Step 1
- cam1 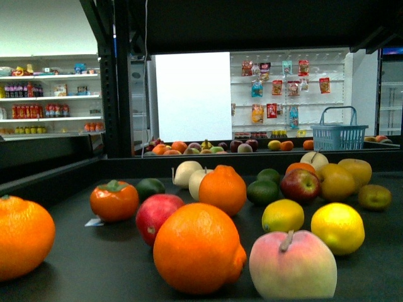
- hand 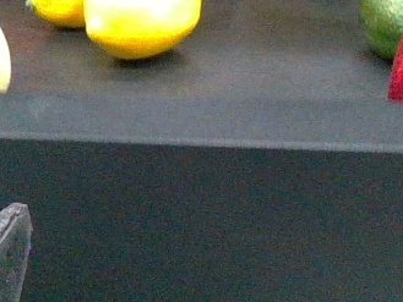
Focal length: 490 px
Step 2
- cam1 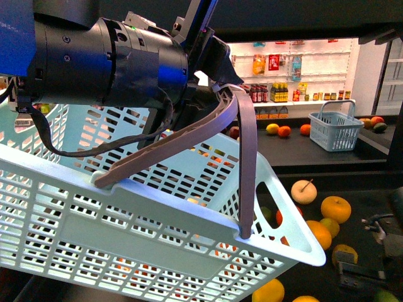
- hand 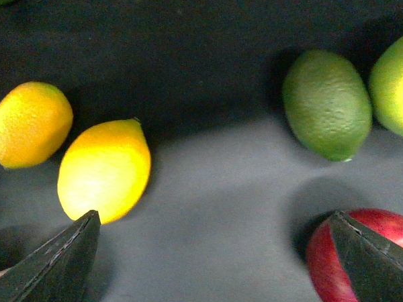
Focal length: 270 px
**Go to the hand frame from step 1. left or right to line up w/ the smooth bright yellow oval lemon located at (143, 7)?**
left

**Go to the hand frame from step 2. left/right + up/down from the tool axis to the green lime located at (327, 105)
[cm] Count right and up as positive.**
+8.5, +1.2

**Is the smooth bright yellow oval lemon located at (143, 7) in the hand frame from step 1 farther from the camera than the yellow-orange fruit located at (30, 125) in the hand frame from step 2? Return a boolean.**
true

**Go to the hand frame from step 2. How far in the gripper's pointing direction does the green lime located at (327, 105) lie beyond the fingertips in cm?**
10.1

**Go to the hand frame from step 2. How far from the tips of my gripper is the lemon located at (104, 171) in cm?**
11.0

